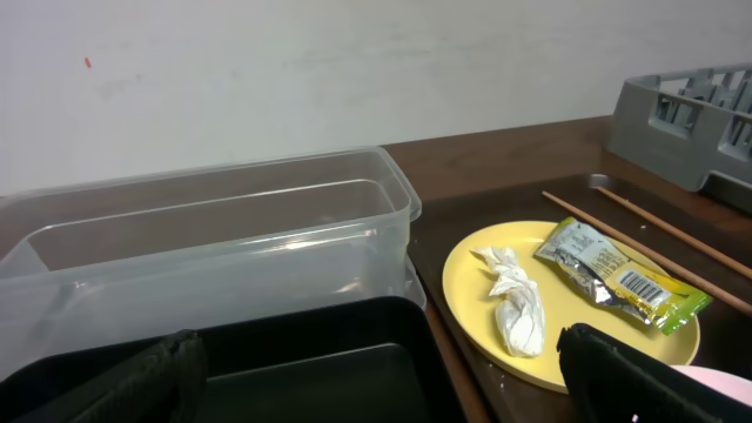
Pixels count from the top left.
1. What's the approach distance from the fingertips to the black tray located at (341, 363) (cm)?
12.6 cm.
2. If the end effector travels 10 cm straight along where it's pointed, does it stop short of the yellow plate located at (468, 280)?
Yes.
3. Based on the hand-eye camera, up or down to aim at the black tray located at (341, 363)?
Down.
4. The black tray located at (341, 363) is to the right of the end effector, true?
No.
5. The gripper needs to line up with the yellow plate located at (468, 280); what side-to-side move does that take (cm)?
Right 7.8 cm.
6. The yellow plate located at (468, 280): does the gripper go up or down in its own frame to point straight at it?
Down.
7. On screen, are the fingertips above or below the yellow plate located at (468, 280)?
Below.
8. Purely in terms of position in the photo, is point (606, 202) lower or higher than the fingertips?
Higher.
